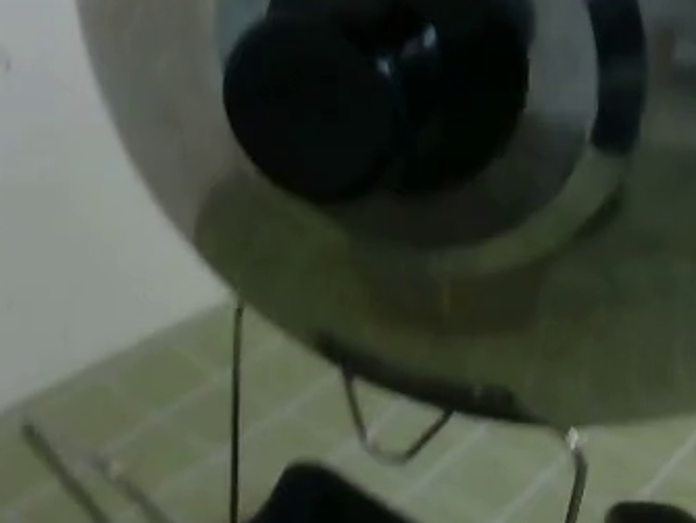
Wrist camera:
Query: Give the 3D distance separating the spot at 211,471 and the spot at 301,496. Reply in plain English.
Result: Between the spot at 211,471 and the spot at 301,496, the distance is 5 cm.
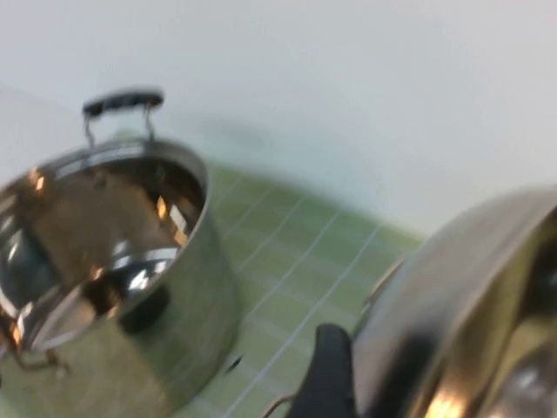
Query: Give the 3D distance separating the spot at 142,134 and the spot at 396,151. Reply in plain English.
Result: Between the spot at 142,134 and the spot at 396,151, the distance is 43 cm.
